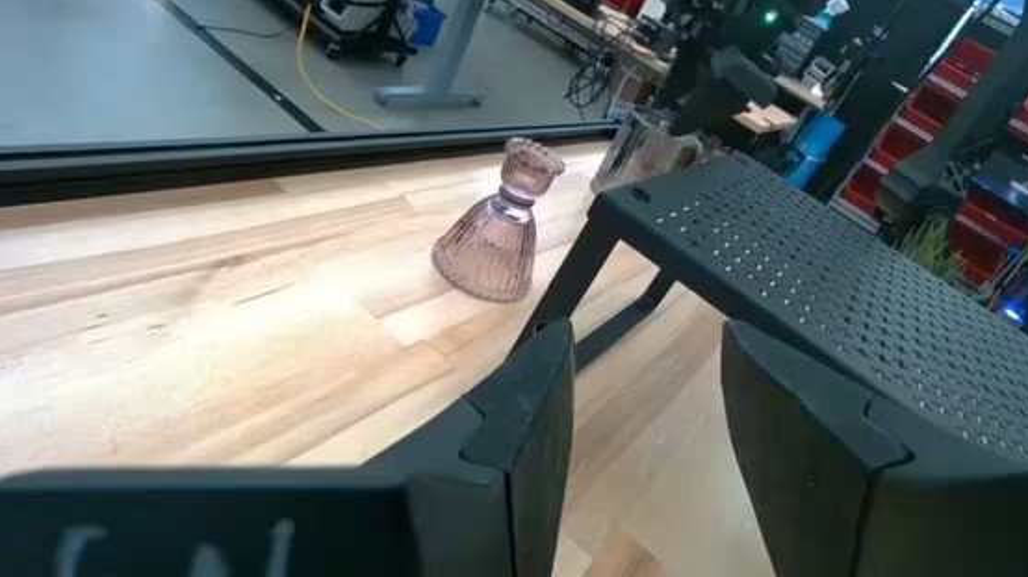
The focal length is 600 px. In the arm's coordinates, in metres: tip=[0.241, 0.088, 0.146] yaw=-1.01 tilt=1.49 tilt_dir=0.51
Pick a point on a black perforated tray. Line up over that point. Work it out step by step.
Black perforated tray: at (767, 253)
Where the gripper would land: below the picture
Offset right in the picture ≈ 0.081 m
Offset up in the picture ≈ 0.148 m
Picture right, in the arm's axes = (cos(yaw), sin(yaw)) = (cos(-1.01), sin(-1.01)) = (0.532, -0.847)
Picture up, in the arm's axes = (-sin(yaw), cos(yaw)) = (0.847, 0.532)
Move = offset right × picture right + offset up × picture up = 0.081 × (0.532, -0.847) + 0.148 × (0.847, 0.532) = (0.168, 0.010) m
Target = tip + move = (0.241, 0.088) + (0.168, 0.010) = (0.409, 0.098) m
Length of the move = √(0.168² + 0.010²) = 0.168 m
Lined up to begin with (within 0.02 m)? 0.168 ≥ 0.02, so no
